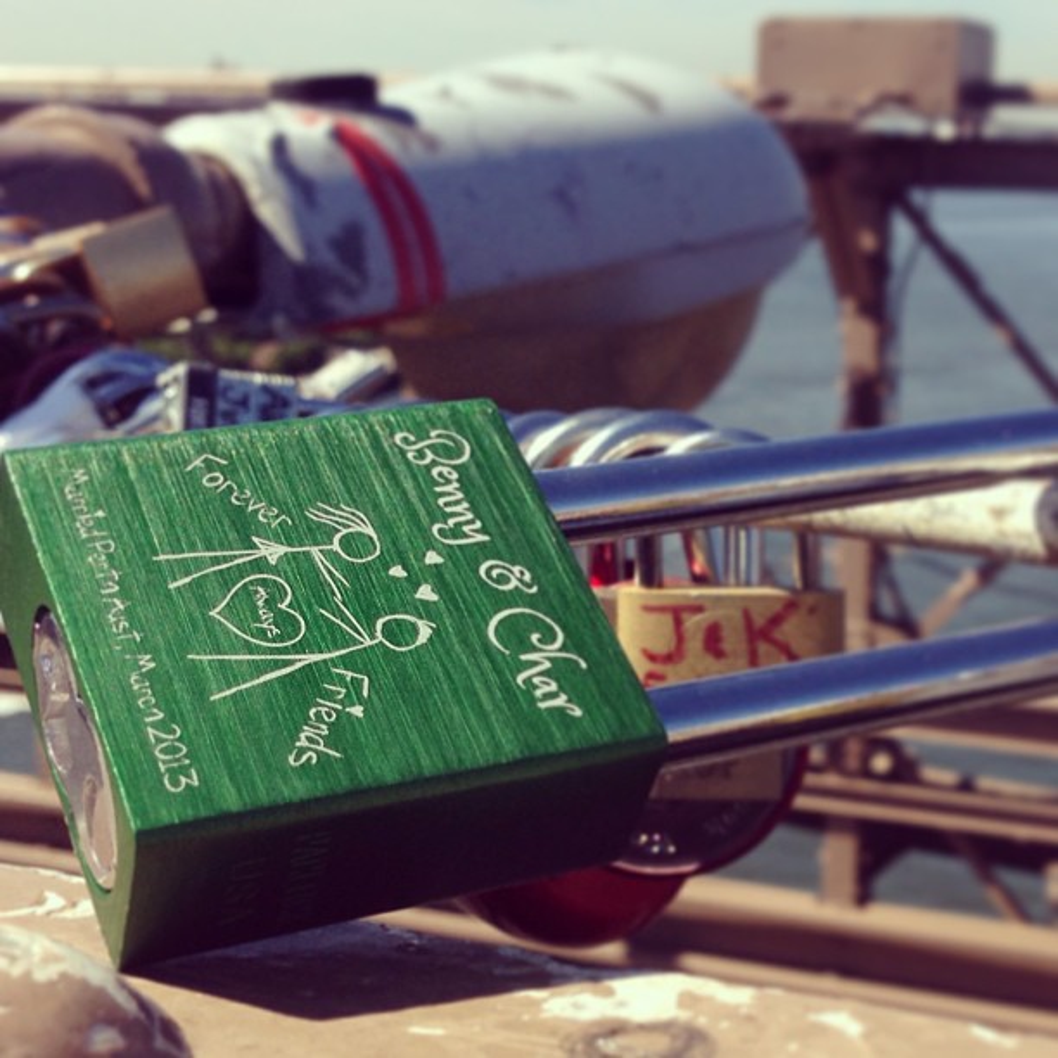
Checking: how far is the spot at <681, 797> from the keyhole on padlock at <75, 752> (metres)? 0.093
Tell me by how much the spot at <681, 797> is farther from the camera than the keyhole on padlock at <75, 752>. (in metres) 0.071
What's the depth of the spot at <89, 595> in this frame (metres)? 0.280
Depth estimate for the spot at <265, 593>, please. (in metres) 0.284
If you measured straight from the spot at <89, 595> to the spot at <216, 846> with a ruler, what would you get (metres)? 0.027
